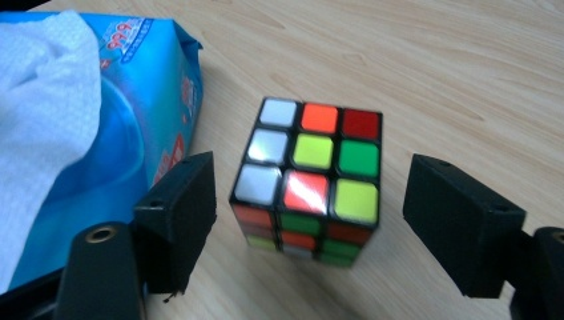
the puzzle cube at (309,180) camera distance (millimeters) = 110
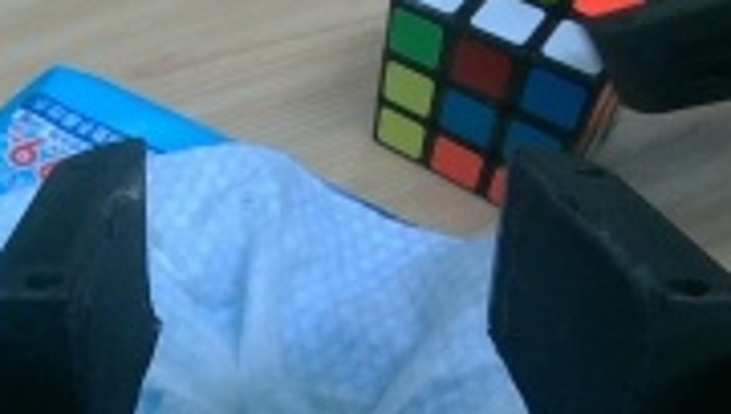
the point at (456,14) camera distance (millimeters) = 220
